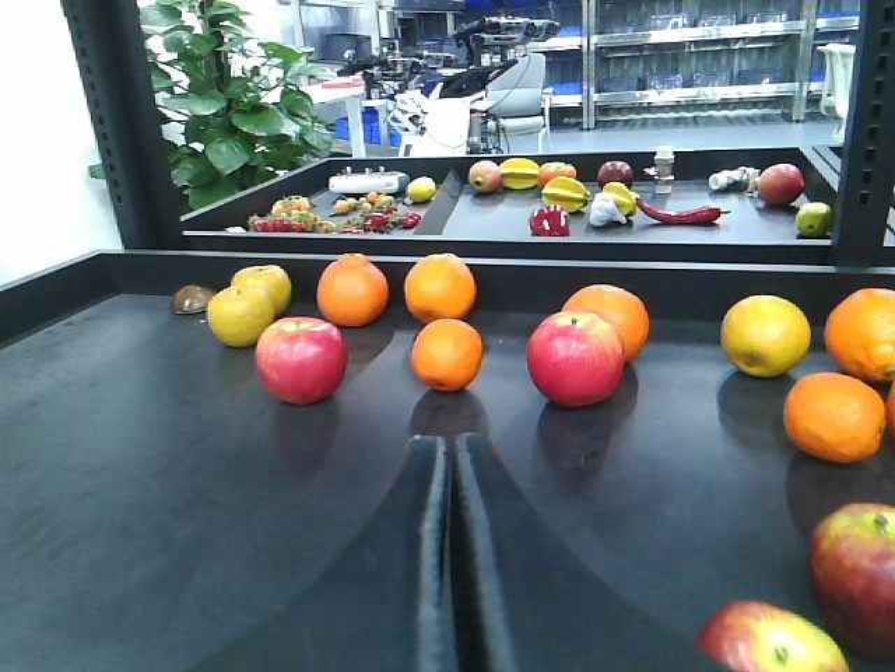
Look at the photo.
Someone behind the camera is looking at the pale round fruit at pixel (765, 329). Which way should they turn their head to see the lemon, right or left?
left
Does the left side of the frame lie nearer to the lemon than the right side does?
yes
